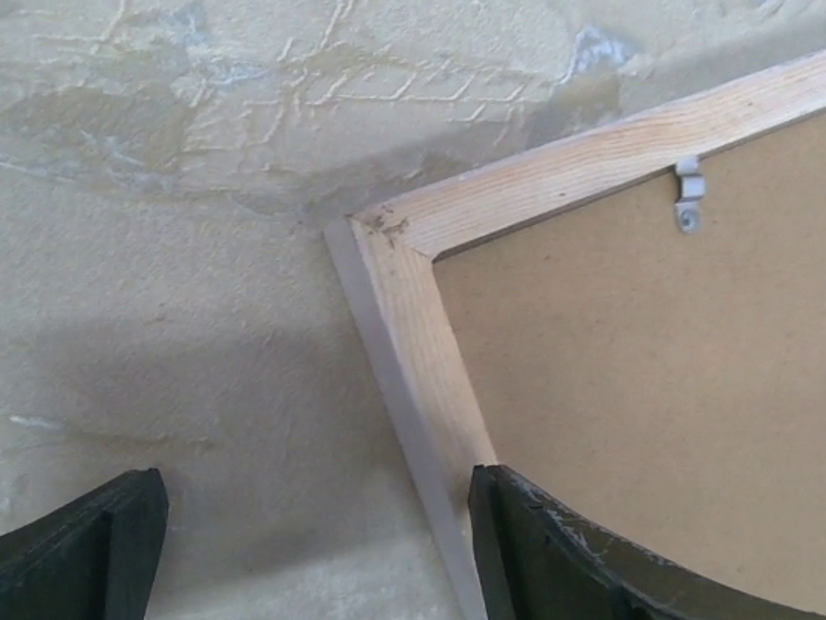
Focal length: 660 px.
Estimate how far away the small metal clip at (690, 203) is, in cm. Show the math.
Real size ≈ 2.2 cm
Endpoints: (690, 156), (690, 231)
Size in the image = 231 - 156 = 75 px
Depth = focal length * real size / size in the image = 660 * 2.2 / 75 = 19.4 cm
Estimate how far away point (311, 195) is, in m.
0.162
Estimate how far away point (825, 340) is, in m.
0.213
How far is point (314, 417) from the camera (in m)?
0.164
